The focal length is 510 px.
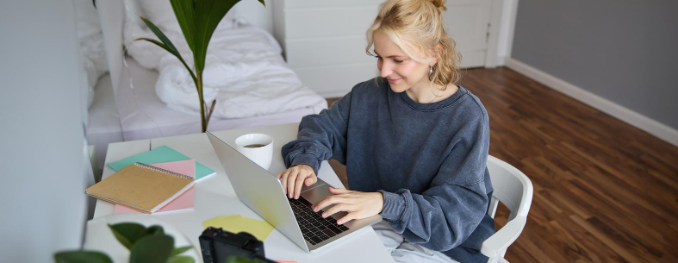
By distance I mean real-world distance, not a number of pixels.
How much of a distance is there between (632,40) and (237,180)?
3.36 m

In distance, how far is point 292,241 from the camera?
3.47 feet

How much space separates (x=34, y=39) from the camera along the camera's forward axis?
3.37 feet

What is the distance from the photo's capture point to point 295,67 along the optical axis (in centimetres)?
384

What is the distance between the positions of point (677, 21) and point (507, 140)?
4.31ft

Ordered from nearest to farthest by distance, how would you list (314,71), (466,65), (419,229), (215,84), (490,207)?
(419,229) < (490,207) < (215,84) < (314,71) < (466,65)

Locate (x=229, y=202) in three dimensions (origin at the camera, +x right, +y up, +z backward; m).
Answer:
(-0.25, -0.16, -1.21)

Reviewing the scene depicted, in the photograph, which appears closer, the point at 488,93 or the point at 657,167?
the point at 657,167

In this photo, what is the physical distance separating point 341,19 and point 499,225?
2058 millimetres

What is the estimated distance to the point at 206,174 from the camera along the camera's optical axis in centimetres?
133

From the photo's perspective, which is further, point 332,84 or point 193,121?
point 332,84

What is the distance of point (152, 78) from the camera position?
2756 millimetres

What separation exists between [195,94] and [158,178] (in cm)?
111

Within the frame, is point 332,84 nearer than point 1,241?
No

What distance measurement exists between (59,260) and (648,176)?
10.2 feet

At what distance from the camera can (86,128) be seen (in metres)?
1.56

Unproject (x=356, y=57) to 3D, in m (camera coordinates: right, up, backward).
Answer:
(0.14, 0.57, -3.95)

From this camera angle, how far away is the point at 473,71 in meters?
4.83

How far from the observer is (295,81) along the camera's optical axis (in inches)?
108

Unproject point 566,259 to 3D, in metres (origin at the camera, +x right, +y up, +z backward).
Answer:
(0.97, -0.54, -2.13)

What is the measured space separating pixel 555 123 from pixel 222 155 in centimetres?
303

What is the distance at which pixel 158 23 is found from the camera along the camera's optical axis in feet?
11.4

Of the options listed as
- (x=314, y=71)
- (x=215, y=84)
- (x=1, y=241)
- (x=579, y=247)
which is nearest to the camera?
(x=1, y=241)
